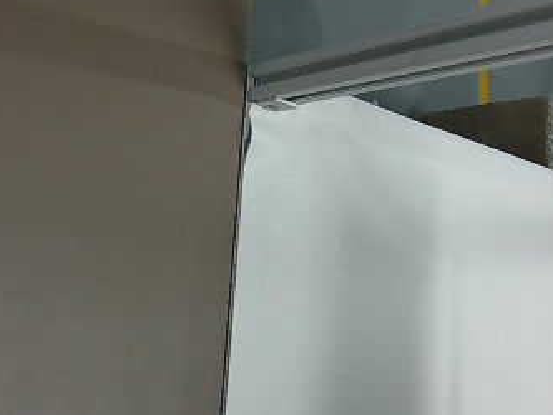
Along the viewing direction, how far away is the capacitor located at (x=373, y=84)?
The camera can't see the capacitor from here.
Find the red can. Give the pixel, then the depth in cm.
The camera can't see the red can from here.
